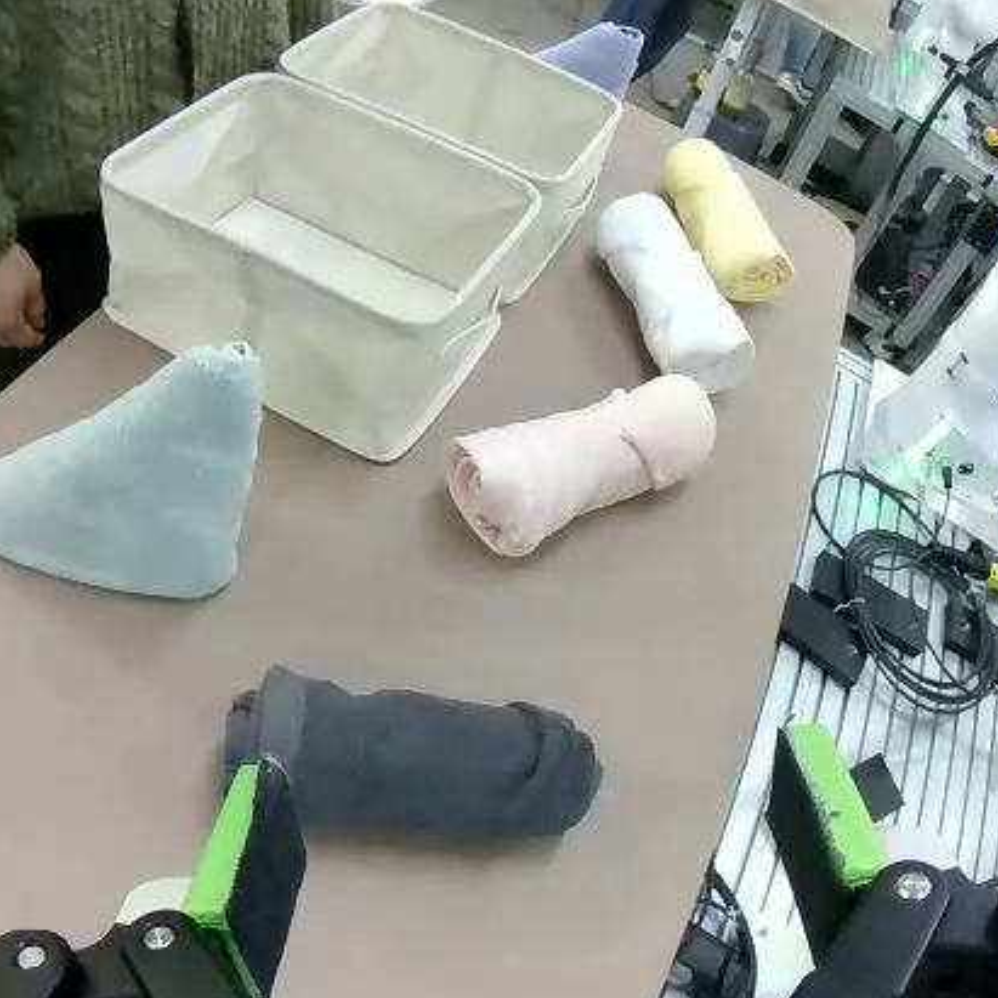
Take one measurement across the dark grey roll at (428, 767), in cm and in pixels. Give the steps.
Physical size ~ 20.6 cm
Edge pixels: (226, 737), (596, 793)
Size in pixels = sqrt((596 - 226)**2 + (793 - 737)**2) = 374 px
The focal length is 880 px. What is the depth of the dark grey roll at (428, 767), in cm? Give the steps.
Distance from the camera = focal length * physical size / size in pixels = 880 * 20.6 / 374 = 48.5 cm
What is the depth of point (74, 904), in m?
0.425
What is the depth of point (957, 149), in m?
1.847
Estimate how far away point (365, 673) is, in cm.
55.1
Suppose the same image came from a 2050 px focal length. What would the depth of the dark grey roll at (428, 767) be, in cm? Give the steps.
Distance from the camera = focal length * physical size / size in pixels = 2050 * 20.6 / 374 = 112.9 cm
